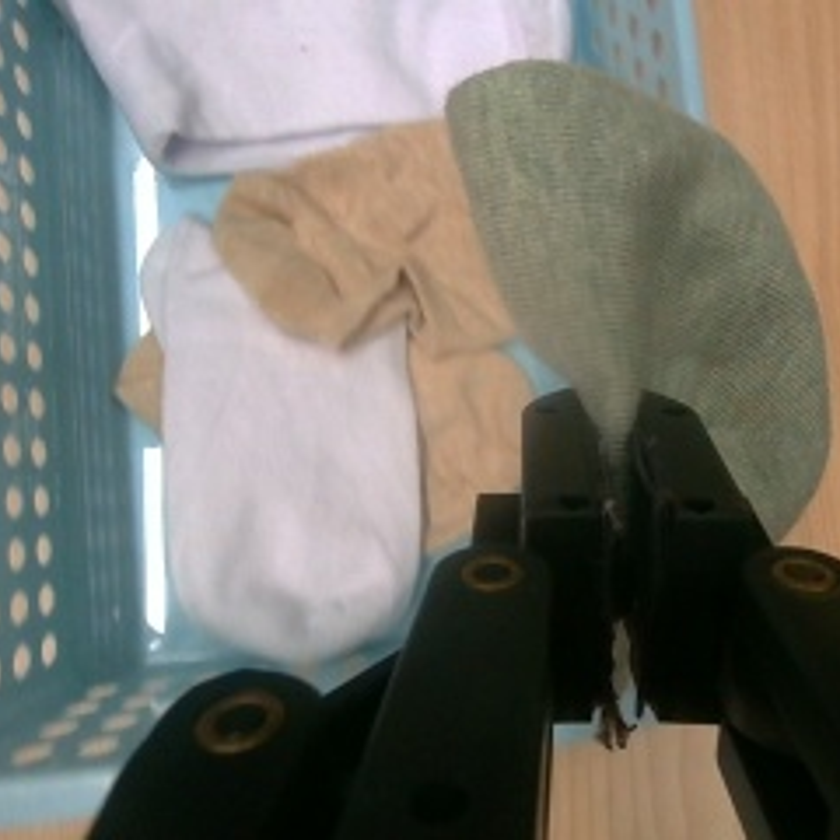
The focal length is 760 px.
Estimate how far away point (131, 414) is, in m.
0.258
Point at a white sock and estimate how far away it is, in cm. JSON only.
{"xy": [288, 411], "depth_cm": 24.5}
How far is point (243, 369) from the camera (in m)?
0.244
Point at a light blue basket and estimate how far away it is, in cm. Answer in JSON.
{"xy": [47, 652], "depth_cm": 22.6}
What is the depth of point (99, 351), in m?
0.256
